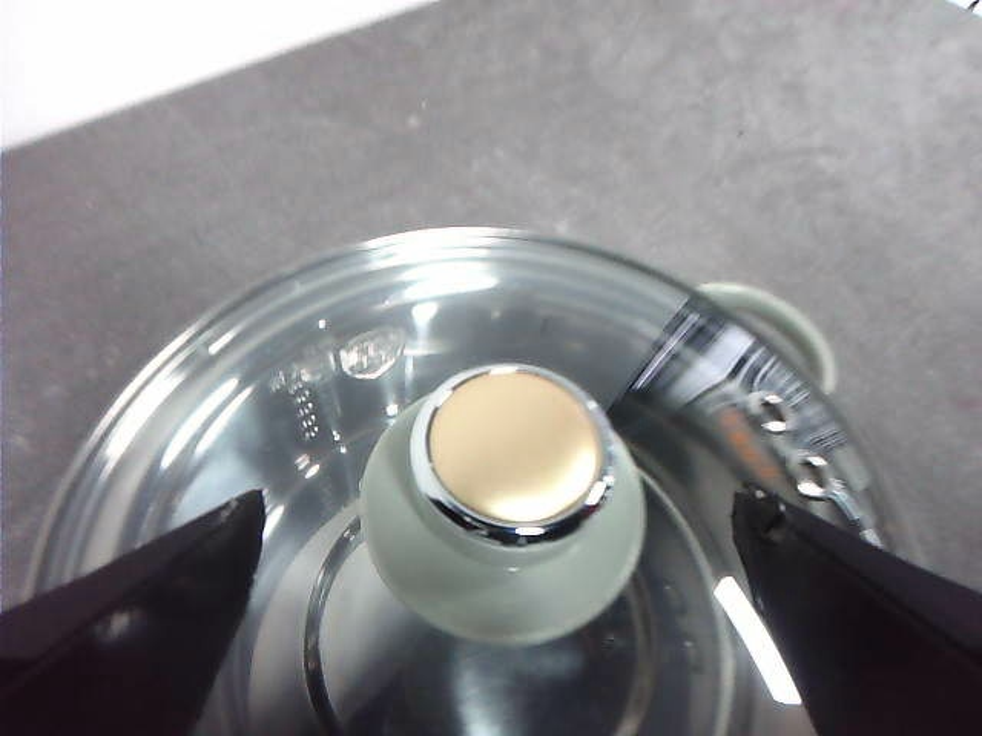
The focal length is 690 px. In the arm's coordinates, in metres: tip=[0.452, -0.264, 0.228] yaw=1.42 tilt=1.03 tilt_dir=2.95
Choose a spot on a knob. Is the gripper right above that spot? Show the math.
Knob: at (510, 514)
Where the gripper would land: (496, 562)
Error right in the image ≈ 0.003 m
Error up in the image ≈ 0.009 m
Image right, in the arm's axes = (cos(yaw), sin(yaw)) = (cos(1.42), sin(1.42)) = (0.150, 0.989)
Image up, in the arm's axes = (-sin(yaw), cos(yaw)) = (-0.989, 0.150)
Move = error right × image right + error up × image up = 0.003 × (0.150, 0.989) + 0.009 × (-0.989, 0.150) = (-0.008, 0.004) m
Goal = tip + move = (0.452, -0.264) + (-0.008, 0.004) = (0.444, -0.260) m
Distance to move = √((-0.008)² + 0.004²) = 0.009 m
Lined up (within 0.02 m)? 0.009 < 0.02, so yes
